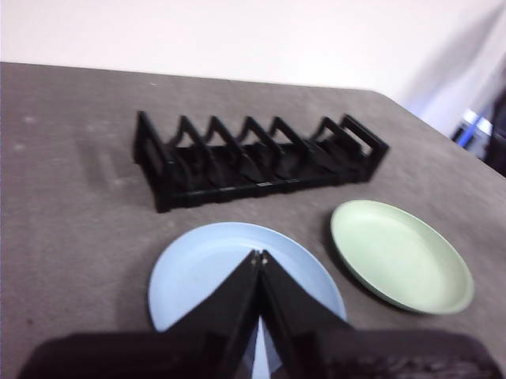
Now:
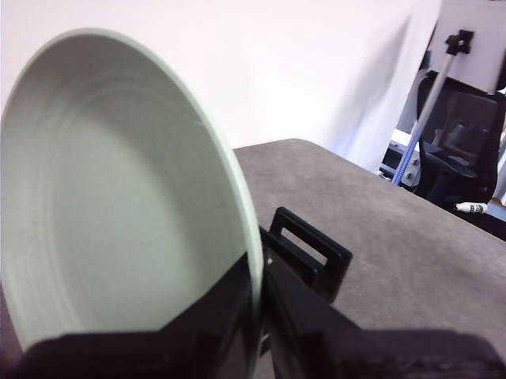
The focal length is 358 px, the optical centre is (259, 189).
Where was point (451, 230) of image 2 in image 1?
[483, 177]
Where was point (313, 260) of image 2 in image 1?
[362, 151]
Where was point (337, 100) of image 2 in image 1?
[418, 64]
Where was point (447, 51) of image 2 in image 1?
out of view
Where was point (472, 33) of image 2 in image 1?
out of view
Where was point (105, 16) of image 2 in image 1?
out of view
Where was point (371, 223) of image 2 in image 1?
[416, 154]
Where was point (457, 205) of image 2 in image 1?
out of view
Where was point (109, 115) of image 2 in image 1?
out of view
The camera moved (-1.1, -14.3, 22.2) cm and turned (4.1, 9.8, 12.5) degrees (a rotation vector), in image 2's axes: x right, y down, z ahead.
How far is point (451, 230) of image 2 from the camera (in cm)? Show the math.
In image 1: (483, 177)
Lens distortion: small
Without the rotation = (483, 177) rotated by (-4.1, -9.8, -12.5) degrees = (401, 165)
Shift in y = 165 - 230 = -65 px
Pixels from centre = 165 - 189 = -24 px
Depth = (focal length * move down - pixels from centre * move ahead) / shift = (358 * (-14.3) - (-24) * 22.2) / (-65) = (-5119.4 - (-532.8)) / (-65) = -4586.6 / (-65) = 70.6 cm
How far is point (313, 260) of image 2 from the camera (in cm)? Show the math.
In image 1: (362, 151)
Lens distortion: small
Without the rotation = (362, 151) rotated by (-4.1, -9.8, -12.5) degrees = (291, 163)
Shift in y = 163 - 260 = -97 px
Pixels from centre = 163 - 189 = -26 px
Depth = (focal length * move down - pixels from centre * move ahead) / shift = (358 * (-14.3) - (-26) * 22.2) / (-97) = (-5119.4 - (-577.2)) / (-97) = -4542.2 / (-97) = 46.8 cm
